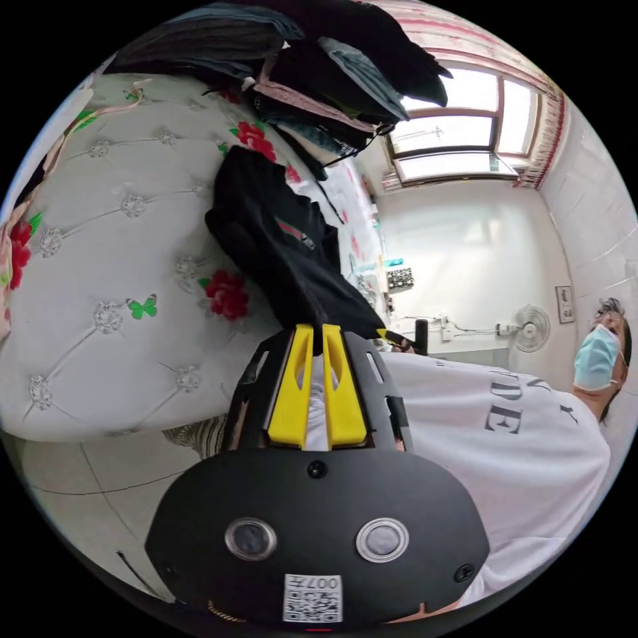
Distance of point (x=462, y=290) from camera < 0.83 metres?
no
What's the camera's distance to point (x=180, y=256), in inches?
7.7 inches
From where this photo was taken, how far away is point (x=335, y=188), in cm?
81.4 centimetres
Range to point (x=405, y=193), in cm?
195.2 centimetres
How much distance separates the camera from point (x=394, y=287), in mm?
2052 millimetres
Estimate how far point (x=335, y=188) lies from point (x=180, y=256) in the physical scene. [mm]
907 millimetres
